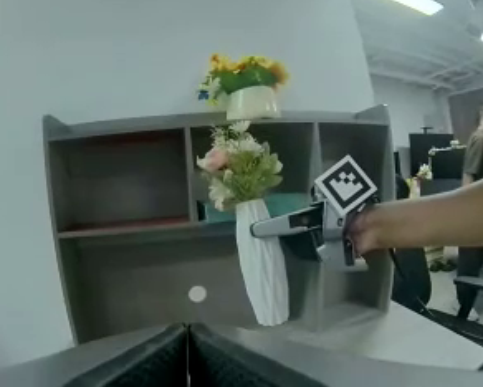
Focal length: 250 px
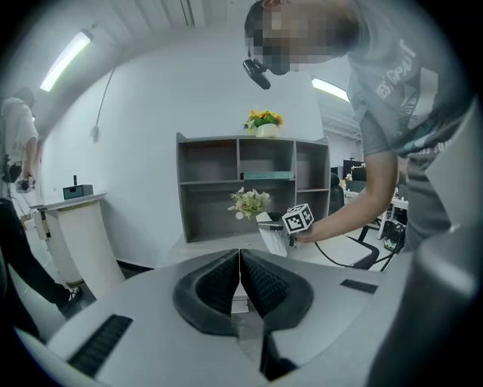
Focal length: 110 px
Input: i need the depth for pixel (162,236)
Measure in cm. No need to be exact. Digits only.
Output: 78
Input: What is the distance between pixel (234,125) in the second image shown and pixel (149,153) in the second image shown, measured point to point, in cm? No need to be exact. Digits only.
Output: 67
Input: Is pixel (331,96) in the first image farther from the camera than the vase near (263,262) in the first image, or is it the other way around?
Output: pixel (331,96) in the first image
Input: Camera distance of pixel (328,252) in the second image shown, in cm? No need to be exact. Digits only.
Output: 45
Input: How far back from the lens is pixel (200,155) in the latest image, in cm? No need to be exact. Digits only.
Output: 65
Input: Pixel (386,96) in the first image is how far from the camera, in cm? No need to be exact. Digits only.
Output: 281
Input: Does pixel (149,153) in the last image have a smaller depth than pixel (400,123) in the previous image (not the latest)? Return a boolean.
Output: True
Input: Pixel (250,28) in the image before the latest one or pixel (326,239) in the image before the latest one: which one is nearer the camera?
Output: pixel (326,239) in the image before the latest one
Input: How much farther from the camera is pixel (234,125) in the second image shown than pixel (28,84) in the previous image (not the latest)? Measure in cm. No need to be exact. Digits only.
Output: 20
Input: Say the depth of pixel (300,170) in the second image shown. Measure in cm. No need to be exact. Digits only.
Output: 72
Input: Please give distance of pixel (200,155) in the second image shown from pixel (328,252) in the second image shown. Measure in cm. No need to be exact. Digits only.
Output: 88
